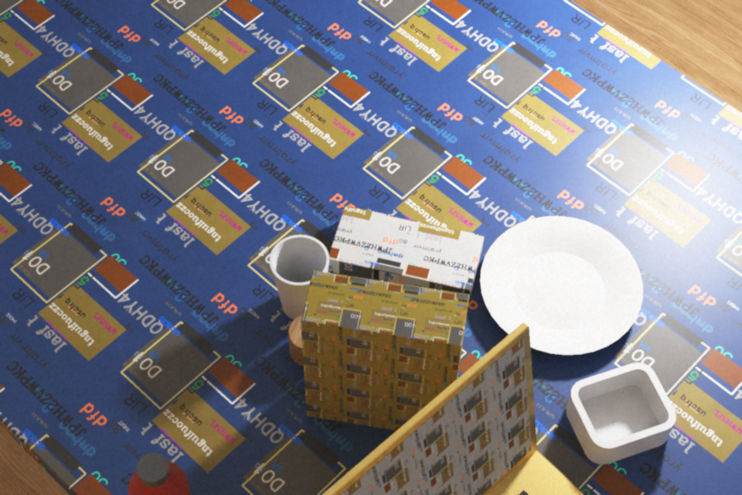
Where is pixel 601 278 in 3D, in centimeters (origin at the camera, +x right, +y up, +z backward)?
(27.0, -3.7, -159.6)

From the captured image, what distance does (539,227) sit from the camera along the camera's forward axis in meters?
1.620

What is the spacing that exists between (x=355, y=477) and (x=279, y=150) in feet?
1.922

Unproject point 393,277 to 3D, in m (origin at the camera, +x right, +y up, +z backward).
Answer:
(0.026, -0.034, -1.575)

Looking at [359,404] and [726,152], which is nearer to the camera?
[359,404]

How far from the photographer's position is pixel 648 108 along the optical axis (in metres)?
1.742

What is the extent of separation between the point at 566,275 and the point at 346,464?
13.78 inches

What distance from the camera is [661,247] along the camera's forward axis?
5.335ft

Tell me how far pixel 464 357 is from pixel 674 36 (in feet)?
4.465

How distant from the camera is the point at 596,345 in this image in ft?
5.022

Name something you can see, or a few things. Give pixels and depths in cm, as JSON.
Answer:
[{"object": "cup", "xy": [297, 268], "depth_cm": 155.8}, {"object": "plate", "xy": [562, 285], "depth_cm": 159.1}]

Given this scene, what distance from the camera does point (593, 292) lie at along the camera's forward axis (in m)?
1.586

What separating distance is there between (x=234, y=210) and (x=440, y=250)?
0.849 ft

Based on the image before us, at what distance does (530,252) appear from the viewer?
5.288 ft

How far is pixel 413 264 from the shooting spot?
157.5 centimetres

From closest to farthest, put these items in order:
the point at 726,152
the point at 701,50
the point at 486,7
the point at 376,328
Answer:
the point at 376,328
the point at 726,152
the point at 486,7
the point at 701,50

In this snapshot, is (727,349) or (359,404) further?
(727,349)

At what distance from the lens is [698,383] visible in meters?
1.527
